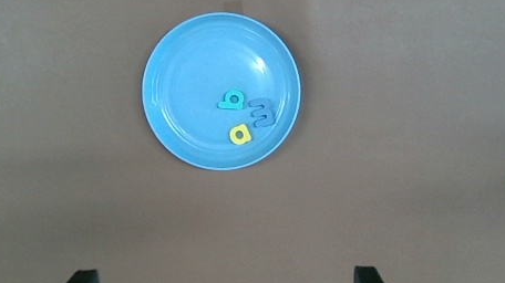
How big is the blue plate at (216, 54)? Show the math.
Physical size ≈ 19.8 cm
Edge pixels: (143, 91), (300, 91)
Size in the image = 300 - 143 = 157 px
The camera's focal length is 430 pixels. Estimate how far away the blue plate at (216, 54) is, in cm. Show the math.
Distance = focal length · physical size / size in the image = 430 · 19.8 / 157 = 54.2 cm
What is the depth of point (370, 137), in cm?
57.5
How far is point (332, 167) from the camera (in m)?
0.576
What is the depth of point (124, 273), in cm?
57.8
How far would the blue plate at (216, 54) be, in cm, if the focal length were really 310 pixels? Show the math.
Distance = focal length · physical size / size in the image = 310 · 19.8 / 157 = 39.1 cm
